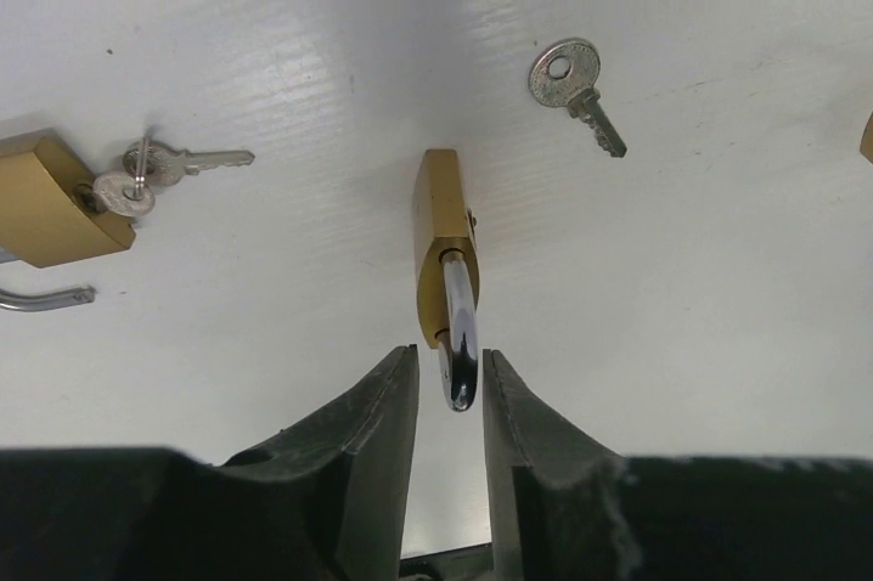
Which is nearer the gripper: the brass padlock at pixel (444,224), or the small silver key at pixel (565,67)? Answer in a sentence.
The hand is nearer to either the brass padlock at pixel (444,224) or the small silver key at pixel (565,67), and that one is the brass padlock.
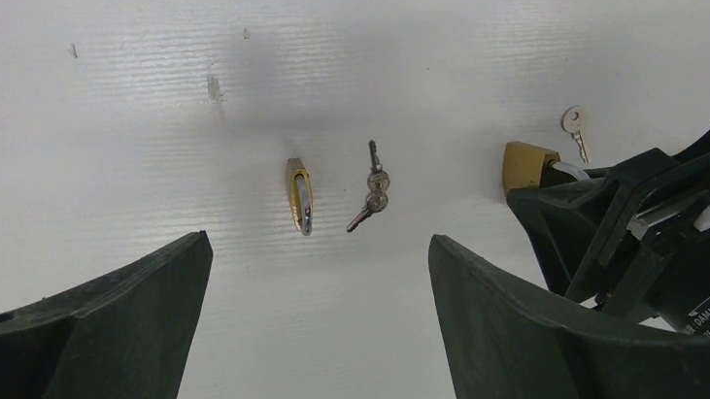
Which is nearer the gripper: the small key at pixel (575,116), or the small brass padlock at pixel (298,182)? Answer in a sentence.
The hand is nearer to either the small key at pixel (575,116) or the small brass padlock at pixel (298,182), and that one is the small brass padlock.
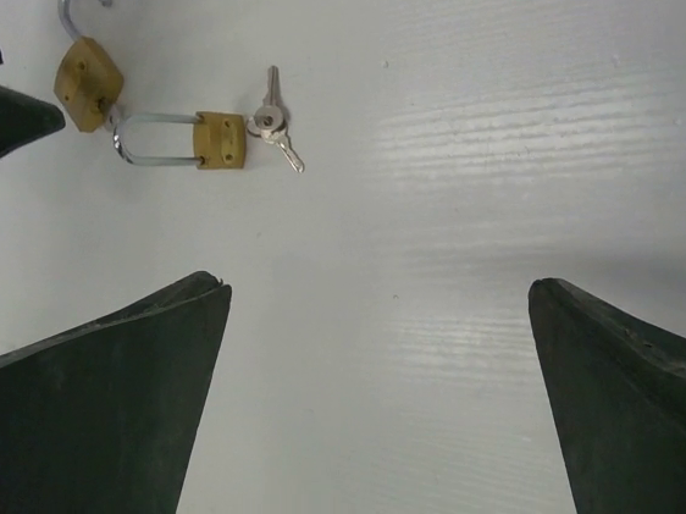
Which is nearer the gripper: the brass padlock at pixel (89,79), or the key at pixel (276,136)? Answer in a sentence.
The hand is nearer to either the brass padlock at pixel (89,79) or the key at pixel (276,136), and that one is the key.
